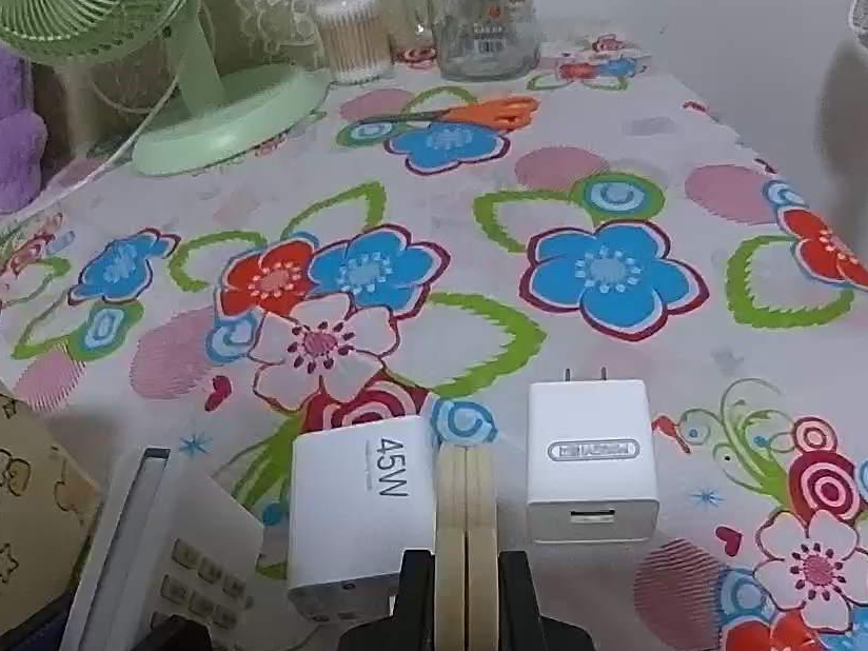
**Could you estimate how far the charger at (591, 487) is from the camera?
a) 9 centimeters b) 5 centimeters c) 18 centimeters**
c

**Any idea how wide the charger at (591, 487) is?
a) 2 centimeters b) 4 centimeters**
b

